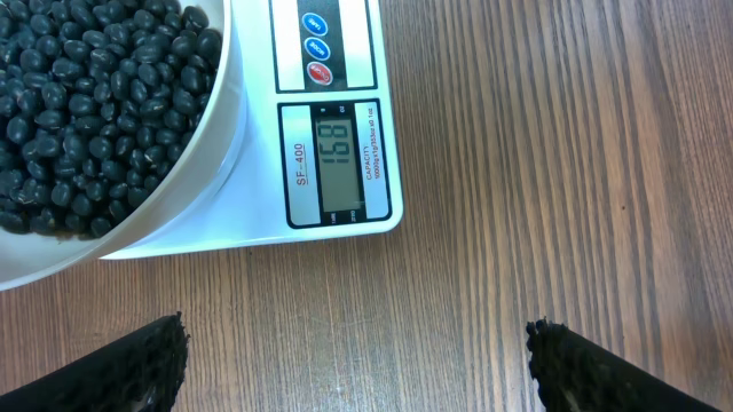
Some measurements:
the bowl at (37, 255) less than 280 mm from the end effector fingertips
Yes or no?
Yes
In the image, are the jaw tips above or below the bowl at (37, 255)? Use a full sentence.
The jaw tips appear below the bowl at (37, 255) in the image.
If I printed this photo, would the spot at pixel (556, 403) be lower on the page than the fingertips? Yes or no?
Yes.
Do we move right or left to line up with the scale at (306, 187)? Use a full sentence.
Relative to the end effector, the scale at (306, 187) falls on the left.
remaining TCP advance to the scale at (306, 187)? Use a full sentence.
The along-axis distance from the fingertips to the scale at (306, 187) works out to 0.112 m.
